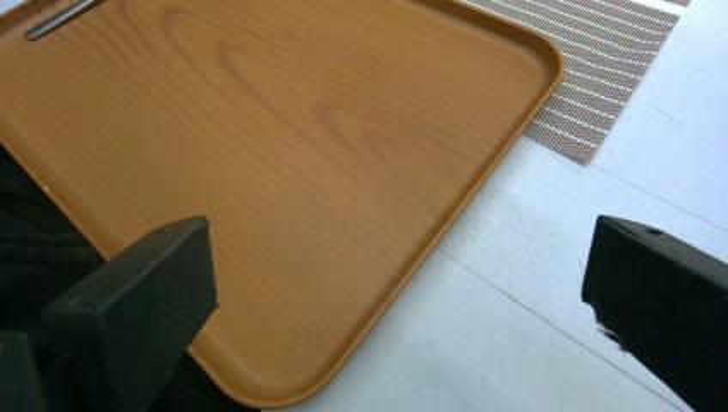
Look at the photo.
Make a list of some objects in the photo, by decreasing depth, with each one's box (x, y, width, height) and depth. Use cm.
striped woven placemat: [465, 0, 225, 163]; 24.4 cm
brown wooden tray: [0, 0, 563, 409]; 21.9 cm

